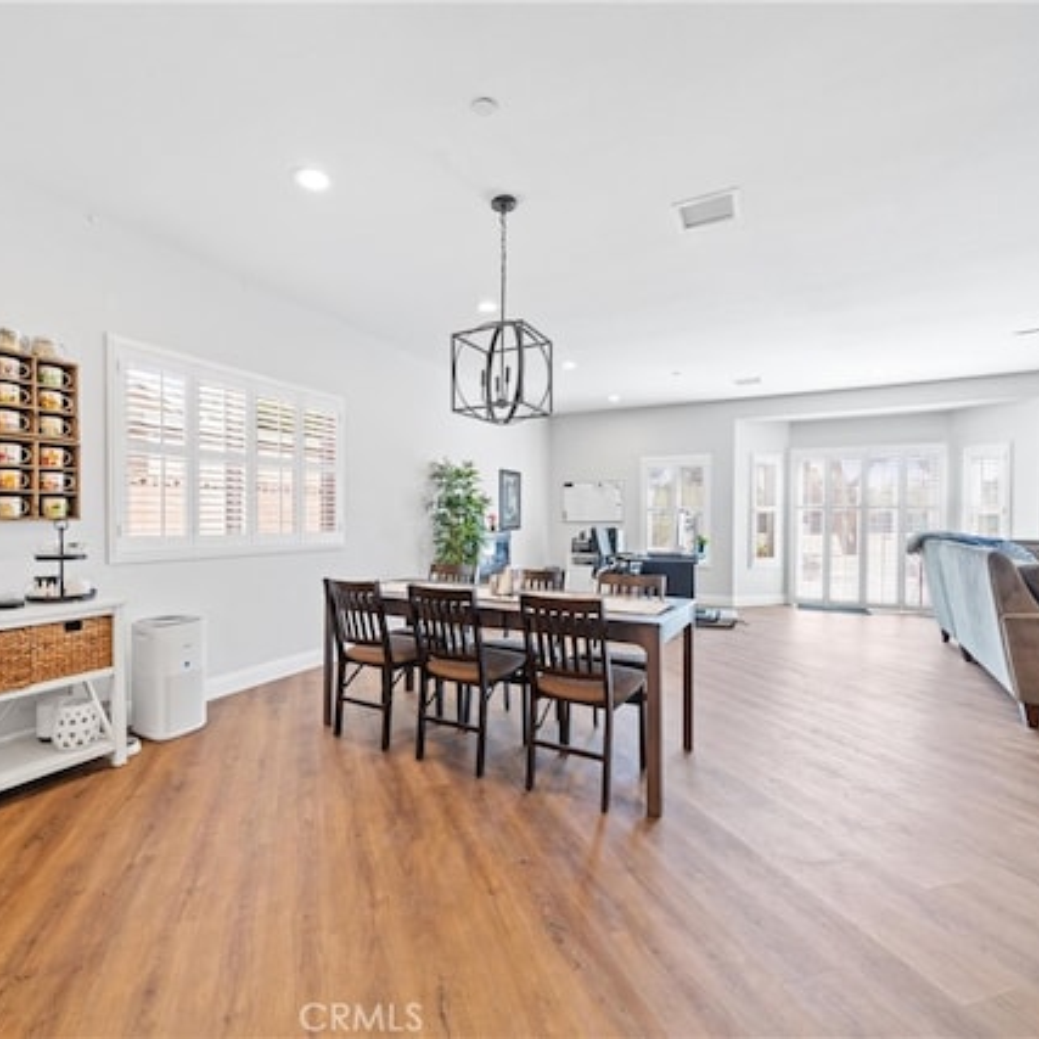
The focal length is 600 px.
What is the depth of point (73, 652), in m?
2.766
